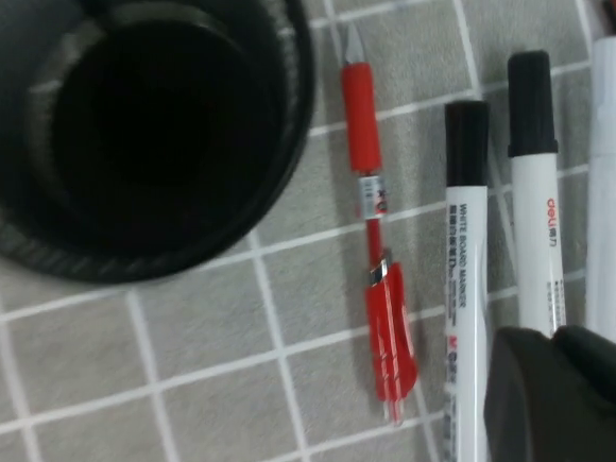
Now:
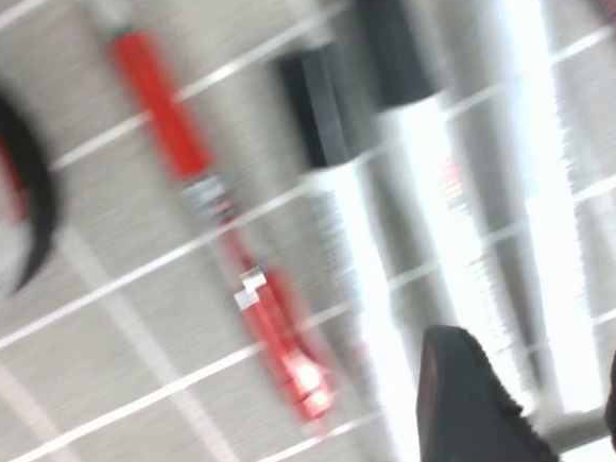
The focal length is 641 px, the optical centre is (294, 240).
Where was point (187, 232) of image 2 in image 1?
[340, 218]
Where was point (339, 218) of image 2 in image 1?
[464, 226]
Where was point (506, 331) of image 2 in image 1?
hidden
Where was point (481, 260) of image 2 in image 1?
[560, 284]
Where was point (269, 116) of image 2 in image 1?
[422, 148]
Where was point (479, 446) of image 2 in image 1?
on the gripper
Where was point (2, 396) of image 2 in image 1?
[136, 327]
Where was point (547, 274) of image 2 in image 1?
[599, 312]
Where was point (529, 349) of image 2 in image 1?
hidden
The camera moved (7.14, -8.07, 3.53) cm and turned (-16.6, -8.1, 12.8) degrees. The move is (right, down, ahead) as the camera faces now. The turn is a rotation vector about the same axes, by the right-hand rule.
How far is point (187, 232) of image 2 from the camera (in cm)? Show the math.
In image 1: (340, 218)
Lens distortion: small
Without the rotation = (340, 218) rotated by (16.6, 8.1, -12.8) degrees = (409, 2)
Disparity in y = 2 − 232 = -230 px
Pixels from centre = 2 − 240 = -238 px
Depth = (focal length × move down − pixels from centre × move ahead) / disparity = (641 × (-8.07) − (-238) × 3.53) / (-230) = (-5172.87 − (-840.14)) / (-230) = -4332.73 / (-230) = 18.8 cm
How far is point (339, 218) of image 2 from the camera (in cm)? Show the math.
In image 1: (464, 226)
Lens distortion: small
Without the rotation = (464, 226) rotated by (16.6, 8.1, -12.8) degrees = (549, -25)
Disparity in y = -25 − 218 = -243 px
Pixels from centre = -25 − 240 = -265 px
Depth = (focal length × move down − pixels from centre × move ahead) / disparity = (641 × (-8.07) − (-265) × 3.53) / (-243) = (-5172.87 − (-935.45)) / (-243) = -4237.42 / (-243) = 17.4 cm
